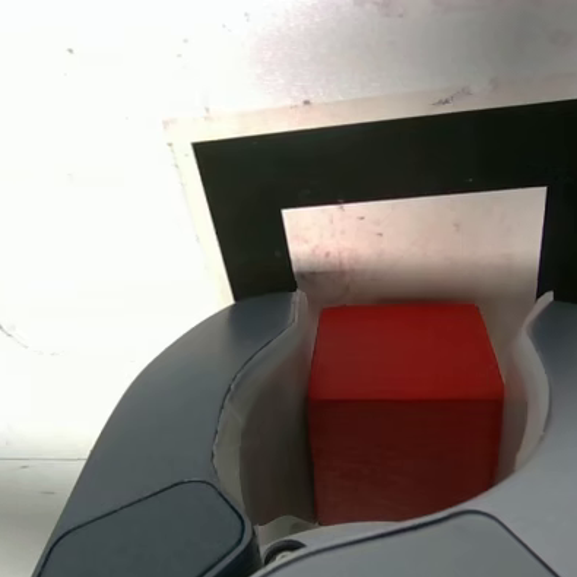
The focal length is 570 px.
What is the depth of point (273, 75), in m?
0.12
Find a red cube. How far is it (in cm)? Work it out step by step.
Location: (406, 383)
Endpoints: (308, 416), (501, 409)
Apparent size = √((501 − 308)² + (416 − 409)²) = 193 px
Real size ≈ 3.8 cm
Depth = focal length × real size ÷ apparent size = 570 × 3.8 ÷ 193 = 11.2 cm
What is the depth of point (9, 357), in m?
0.18
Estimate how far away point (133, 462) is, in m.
0.08
